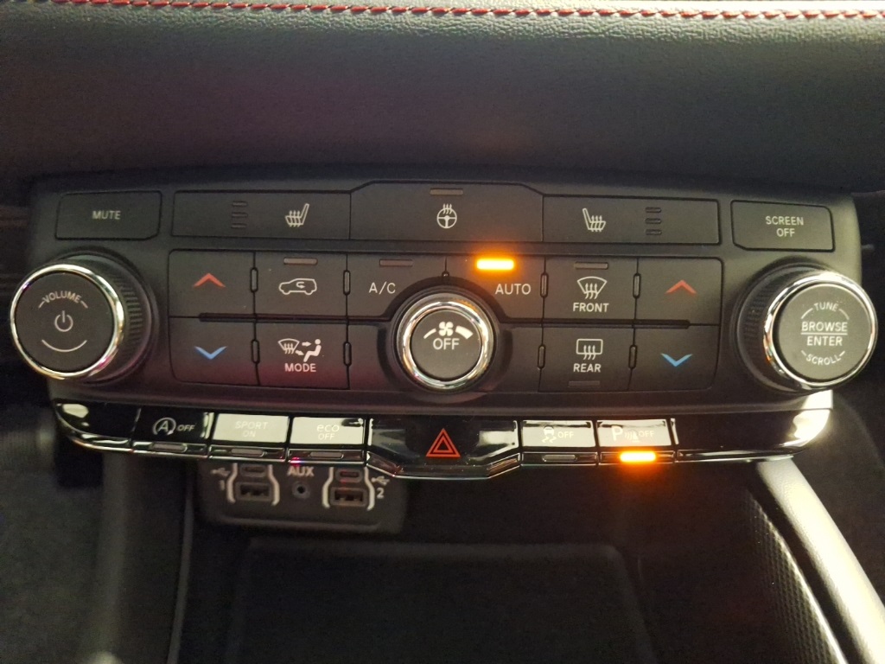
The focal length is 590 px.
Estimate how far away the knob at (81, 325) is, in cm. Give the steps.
Opposite edges: (9, 317), (153, 317)
Actual span ≈ 5.1 cm
Span in the image = 153 - 9 = 144 px
Distance from the camera = focal length × actual span / span in the image = 590 × 5.1 / 144 = 20.9 cm
